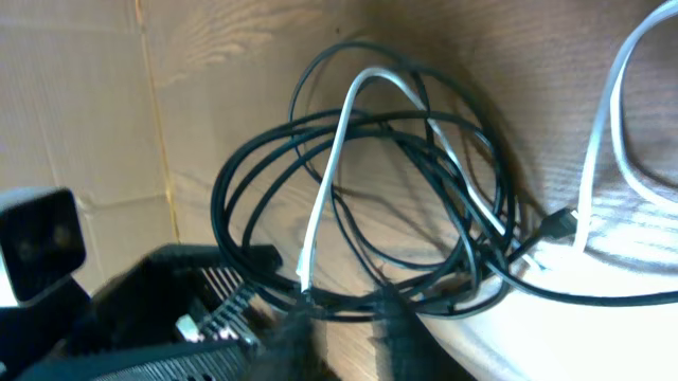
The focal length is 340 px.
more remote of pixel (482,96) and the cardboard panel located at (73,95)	the cardboard panel located at (73,95)
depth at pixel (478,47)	191 mm
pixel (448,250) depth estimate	233 mm
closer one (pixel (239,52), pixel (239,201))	pixel (239,52)
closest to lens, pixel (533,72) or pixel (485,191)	pixel (533,72)
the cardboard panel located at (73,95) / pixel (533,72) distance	862 mm
